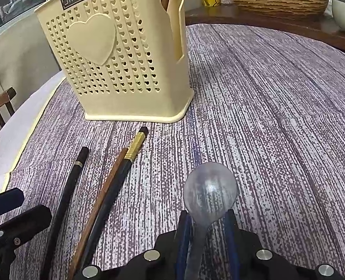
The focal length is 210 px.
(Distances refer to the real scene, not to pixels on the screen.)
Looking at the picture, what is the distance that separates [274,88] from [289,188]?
0.460 feet

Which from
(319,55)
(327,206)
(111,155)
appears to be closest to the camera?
(327,206)

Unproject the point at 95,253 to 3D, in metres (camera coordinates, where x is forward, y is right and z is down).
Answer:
(0.121, -0.057, 0.076)

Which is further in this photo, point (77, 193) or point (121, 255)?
point (77, 193)

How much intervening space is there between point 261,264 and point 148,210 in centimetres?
9.1

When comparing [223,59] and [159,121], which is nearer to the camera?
[159,121]

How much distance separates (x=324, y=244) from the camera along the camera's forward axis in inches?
3.52

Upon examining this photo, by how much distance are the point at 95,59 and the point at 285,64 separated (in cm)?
25.5

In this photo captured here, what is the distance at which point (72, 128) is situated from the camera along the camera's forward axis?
23.9 centimetres

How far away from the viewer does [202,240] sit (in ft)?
0.377

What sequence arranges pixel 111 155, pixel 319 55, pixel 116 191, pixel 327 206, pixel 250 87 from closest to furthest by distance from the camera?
1. pixel 327 206
2. pixel 116 191
3. pixel 111 155
4. pixel 250 87
5. pixel 319 55

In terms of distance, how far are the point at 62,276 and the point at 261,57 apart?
14.34 inches

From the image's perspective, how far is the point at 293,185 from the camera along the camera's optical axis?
125mm

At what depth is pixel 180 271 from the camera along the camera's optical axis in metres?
0.068

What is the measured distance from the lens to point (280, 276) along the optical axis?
0.053 meters

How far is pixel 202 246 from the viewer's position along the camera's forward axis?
0.112m

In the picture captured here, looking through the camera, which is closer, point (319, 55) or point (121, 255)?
point (121, 255)

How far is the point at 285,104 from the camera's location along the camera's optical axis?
19.1 cm

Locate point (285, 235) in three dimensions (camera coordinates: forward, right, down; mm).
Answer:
(102, 69, 59)

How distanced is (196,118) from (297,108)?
106mm

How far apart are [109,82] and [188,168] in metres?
0.113

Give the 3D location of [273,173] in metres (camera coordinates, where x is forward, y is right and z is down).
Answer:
(0.137, 0.075, 0.024)

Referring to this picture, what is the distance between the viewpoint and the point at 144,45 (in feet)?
0.497
